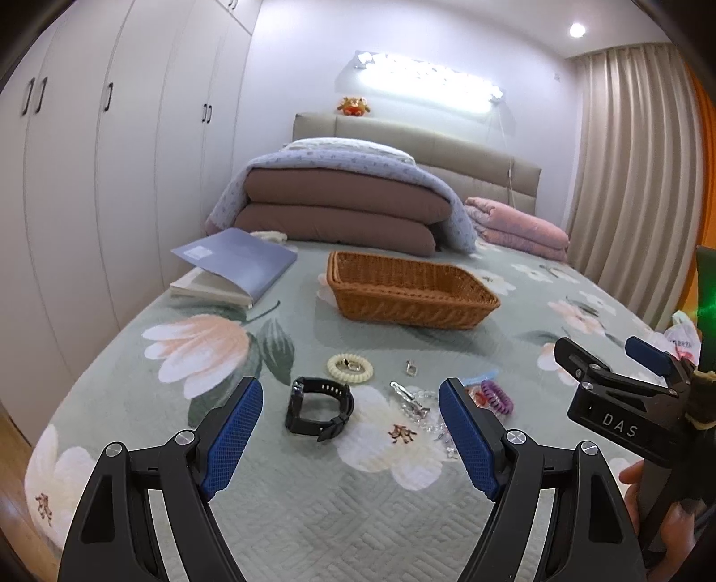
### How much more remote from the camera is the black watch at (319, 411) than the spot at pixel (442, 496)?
Roughly 0.08 meters.

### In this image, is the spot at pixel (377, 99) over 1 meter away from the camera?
Yes.

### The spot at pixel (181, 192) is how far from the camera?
Roughly 1.25 meters.

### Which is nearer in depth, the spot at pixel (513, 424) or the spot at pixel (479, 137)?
The spot at pixel (513, 424).

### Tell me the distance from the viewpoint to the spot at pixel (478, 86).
Roughly 1.43 meters.

